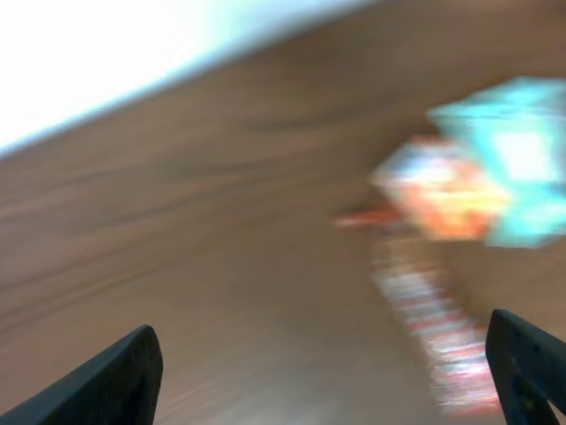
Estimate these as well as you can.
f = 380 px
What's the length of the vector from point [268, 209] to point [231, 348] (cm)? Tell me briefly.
About 12.1 cm.
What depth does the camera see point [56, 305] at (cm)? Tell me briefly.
Roughly 34.6 cm.
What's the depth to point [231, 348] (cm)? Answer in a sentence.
Its depth is about 32.2 cm.
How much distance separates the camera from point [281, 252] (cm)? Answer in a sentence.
It's 33.0 cm away.
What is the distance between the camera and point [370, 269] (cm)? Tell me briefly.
Depth: 31.8 cm.
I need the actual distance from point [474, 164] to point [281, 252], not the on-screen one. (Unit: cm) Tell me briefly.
~17.8 cm
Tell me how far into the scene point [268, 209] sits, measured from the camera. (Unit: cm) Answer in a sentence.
That's 33.8 cm.
